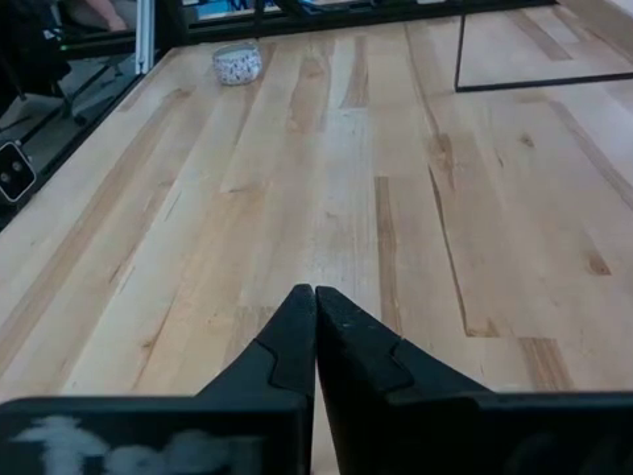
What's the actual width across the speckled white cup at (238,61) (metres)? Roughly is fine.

About 0.06 m across.

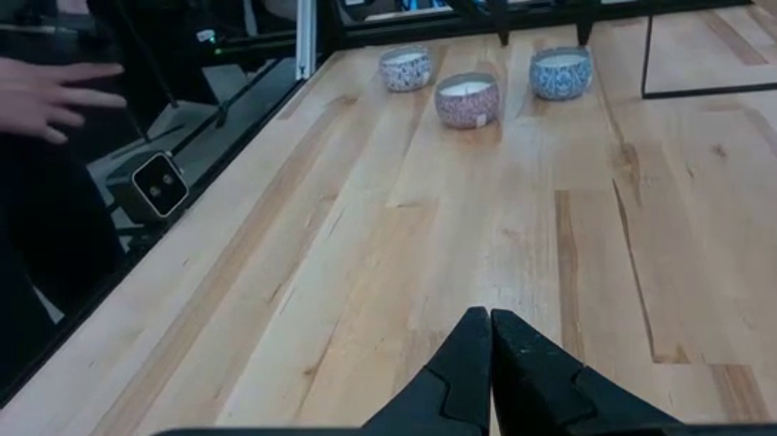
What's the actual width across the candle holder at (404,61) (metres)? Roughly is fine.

About 0.06 m across.

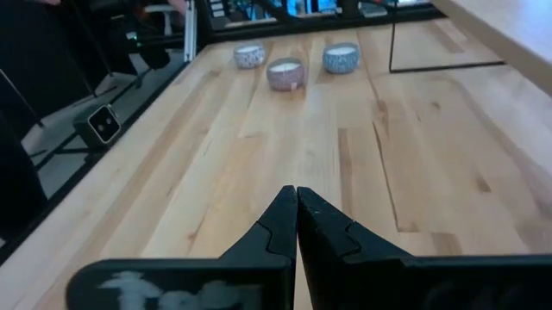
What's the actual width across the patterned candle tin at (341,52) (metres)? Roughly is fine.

About 0.06 m across.

